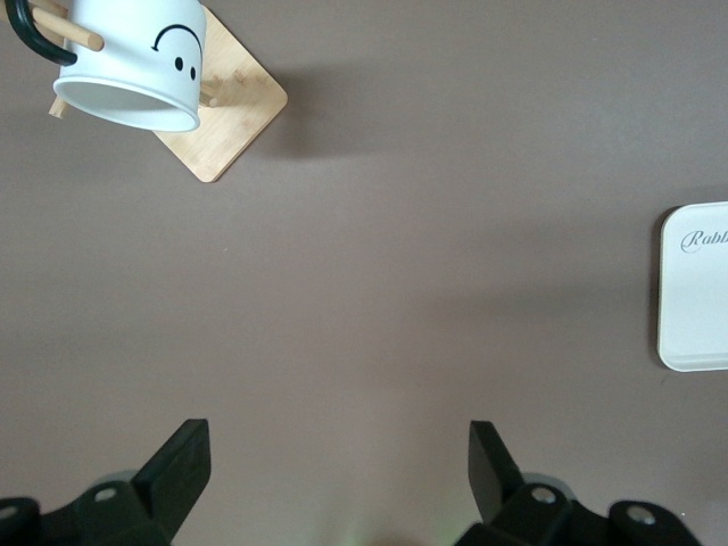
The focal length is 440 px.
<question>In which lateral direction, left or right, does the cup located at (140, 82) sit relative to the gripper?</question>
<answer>My answer: left.</answer>
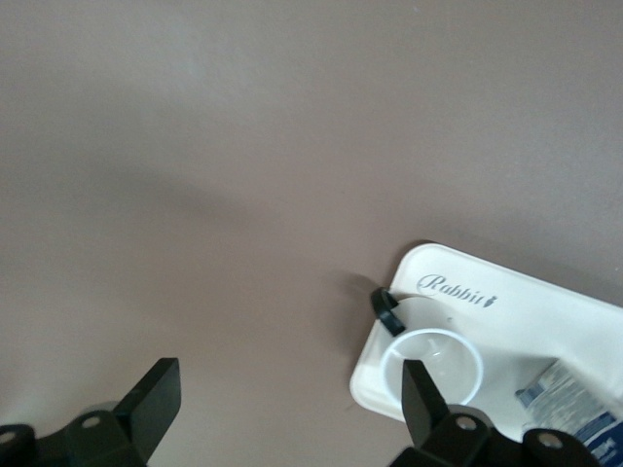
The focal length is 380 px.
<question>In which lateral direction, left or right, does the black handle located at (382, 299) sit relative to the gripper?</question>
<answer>My answer: right.</answer>
